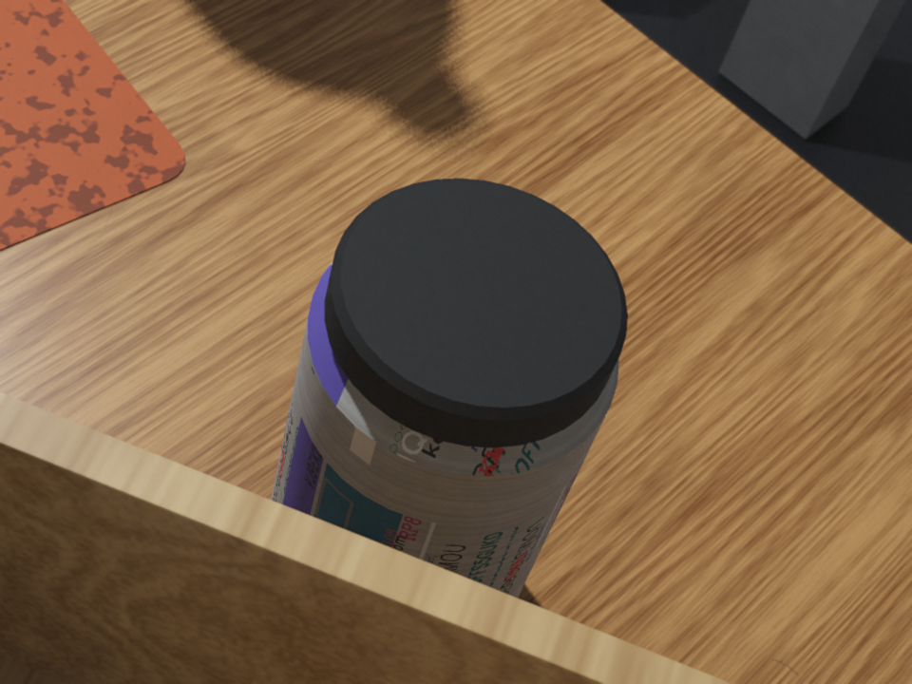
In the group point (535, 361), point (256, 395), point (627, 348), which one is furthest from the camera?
point (627, 348)

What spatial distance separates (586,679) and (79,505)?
0.270ft

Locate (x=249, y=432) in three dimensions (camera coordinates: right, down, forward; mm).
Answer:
(-63, 28, 500)

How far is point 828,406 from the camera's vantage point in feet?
1.80

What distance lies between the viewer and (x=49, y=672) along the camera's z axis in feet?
1.00

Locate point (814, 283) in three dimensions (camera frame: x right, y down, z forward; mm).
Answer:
(128, -21, 582)

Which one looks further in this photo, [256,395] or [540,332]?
[256,395]

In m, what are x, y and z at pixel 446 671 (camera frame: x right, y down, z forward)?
(-0.002, 0.051, 0.255)

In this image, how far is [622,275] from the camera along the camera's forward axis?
566 mm

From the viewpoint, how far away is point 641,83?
0.62 metres

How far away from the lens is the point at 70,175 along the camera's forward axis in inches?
21.44

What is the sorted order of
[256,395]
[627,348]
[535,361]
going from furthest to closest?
[627,348] > [256,395] > [535,361]

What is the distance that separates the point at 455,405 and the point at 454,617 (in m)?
0.11

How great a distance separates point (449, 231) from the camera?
1.225 ft

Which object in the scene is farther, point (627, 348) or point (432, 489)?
point (627, 348)

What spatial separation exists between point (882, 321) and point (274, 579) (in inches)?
14.75

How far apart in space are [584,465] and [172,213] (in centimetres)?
16.0

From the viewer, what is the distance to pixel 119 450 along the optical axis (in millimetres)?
249

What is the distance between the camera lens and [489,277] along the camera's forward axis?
368 millimetres

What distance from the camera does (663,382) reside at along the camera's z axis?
1.779 ft

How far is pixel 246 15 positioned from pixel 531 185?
12.5cm

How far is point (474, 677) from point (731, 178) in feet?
1.25
